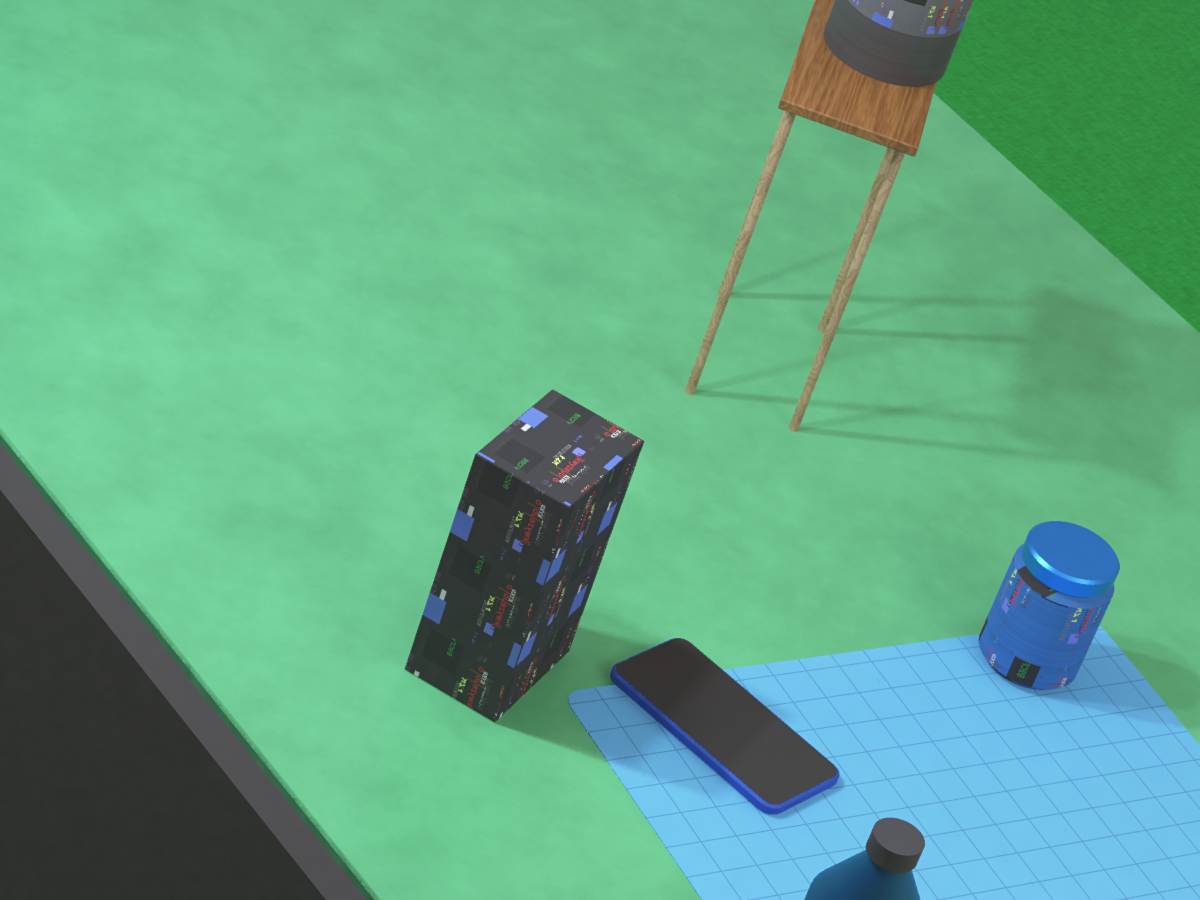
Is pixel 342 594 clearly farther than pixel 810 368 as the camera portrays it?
No

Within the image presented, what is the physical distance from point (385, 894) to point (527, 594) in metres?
0.210

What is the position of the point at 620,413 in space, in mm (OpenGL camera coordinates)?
(14, 25, -2739)

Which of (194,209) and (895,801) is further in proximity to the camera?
(194,209)

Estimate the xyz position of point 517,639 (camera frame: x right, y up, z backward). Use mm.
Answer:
(-50, -115, -2400)

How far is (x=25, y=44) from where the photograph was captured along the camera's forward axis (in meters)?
2.902

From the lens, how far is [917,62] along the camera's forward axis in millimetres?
2677

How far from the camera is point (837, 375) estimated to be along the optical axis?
2.854 metres

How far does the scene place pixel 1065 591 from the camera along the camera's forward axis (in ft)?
8.419

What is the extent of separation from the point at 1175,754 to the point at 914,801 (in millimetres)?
215

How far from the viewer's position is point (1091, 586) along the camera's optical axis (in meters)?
2.565

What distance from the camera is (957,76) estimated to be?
456.2 centimetres

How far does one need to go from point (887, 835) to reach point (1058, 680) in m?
0.472

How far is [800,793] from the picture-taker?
2.451 meters

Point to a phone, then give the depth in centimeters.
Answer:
(725, 725), 248.4 centimeters

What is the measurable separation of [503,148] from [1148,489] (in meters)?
0.545

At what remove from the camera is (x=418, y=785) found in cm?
237.1

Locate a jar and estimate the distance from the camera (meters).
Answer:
(1049,605), 2.572 meters

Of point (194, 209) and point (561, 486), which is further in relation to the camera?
point (194, 209)
